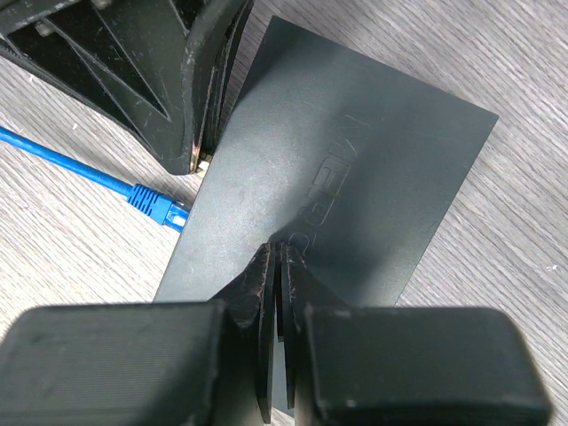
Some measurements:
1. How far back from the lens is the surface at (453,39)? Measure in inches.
approx. 6.1 in
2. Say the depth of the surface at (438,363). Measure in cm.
approx. 3.1 cm
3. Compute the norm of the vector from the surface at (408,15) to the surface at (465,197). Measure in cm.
approx. 8.8 cm
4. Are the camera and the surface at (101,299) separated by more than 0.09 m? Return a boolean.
true
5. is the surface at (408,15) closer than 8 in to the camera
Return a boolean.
true
